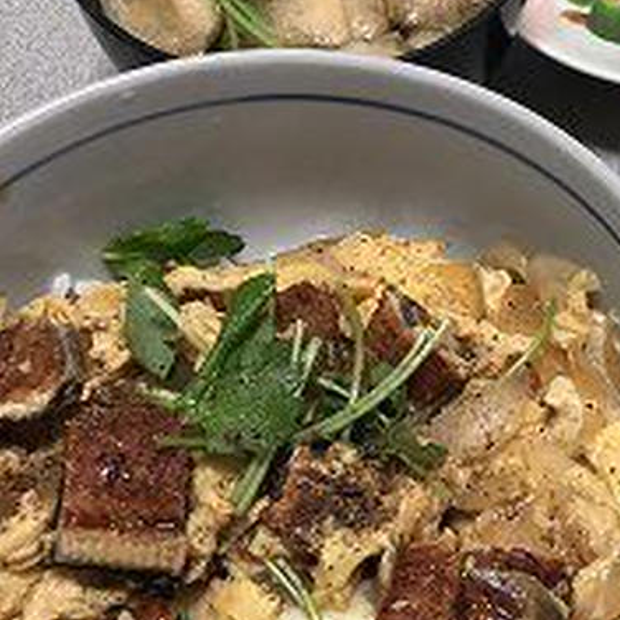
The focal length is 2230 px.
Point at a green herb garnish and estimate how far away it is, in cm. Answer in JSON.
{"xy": [249, 388], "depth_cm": 43.1}
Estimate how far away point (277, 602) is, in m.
0.423
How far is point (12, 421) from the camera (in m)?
0.430
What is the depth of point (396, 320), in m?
0.447
